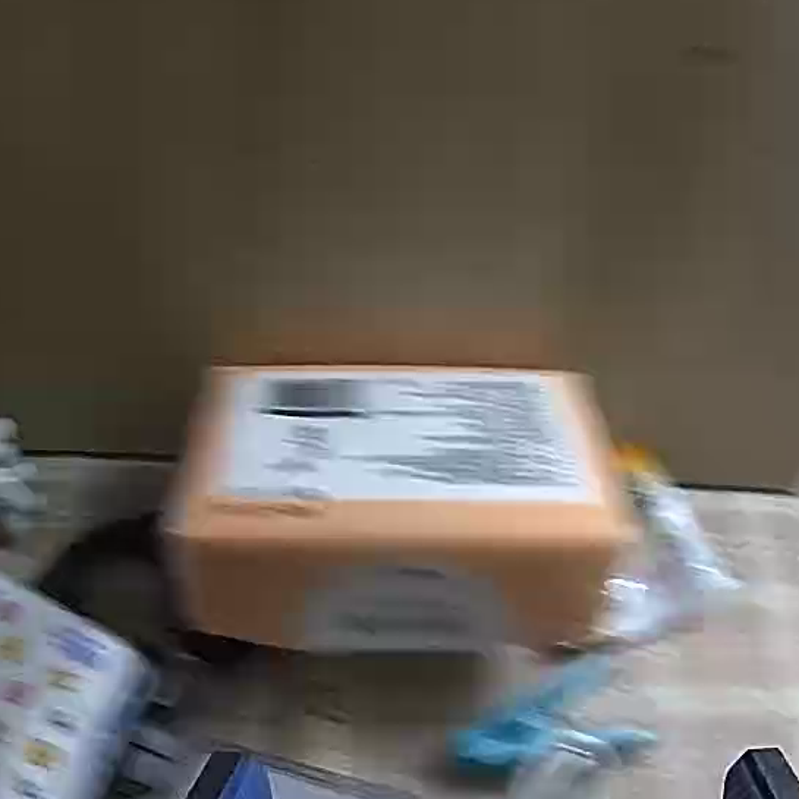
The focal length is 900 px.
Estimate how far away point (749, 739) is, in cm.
26.8
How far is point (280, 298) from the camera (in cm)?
26.5
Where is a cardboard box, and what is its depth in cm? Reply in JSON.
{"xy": [349, 509], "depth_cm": 21.6}
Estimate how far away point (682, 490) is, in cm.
32.6
